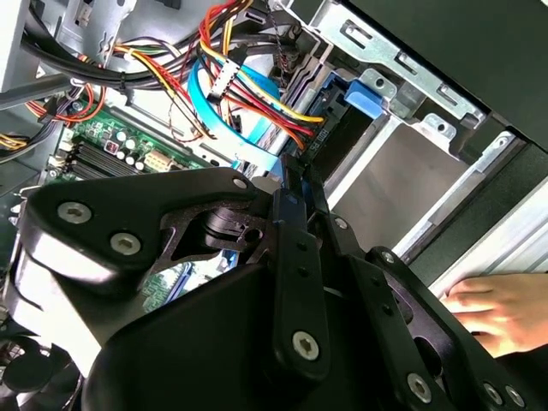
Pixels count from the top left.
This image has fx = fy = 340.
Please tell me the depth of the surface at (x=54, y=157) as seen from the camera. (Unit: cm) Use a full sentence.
The z-distance from the camera to the surface at (x=54, y=157) is 29.0 cm.
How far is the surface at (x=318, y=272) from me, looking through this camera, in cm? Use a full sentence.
The camera sees the surface at (x=318, y=272) at a depth of 8.6 cm.
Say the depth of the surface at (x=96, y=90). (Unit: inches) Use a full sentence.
The surface at (x=96, y=90) has a depth from the camera of 11.1 in.
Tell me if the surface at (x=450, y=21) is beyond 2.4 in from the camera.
yes
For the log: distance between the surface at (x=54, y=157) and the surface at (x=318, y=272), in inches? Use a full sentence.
The vector from the surface at (x=54, y=157) to the surface at (x=318, y=272) has a length of 11.5 in.
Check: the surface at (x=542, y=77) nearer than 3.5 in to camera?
no
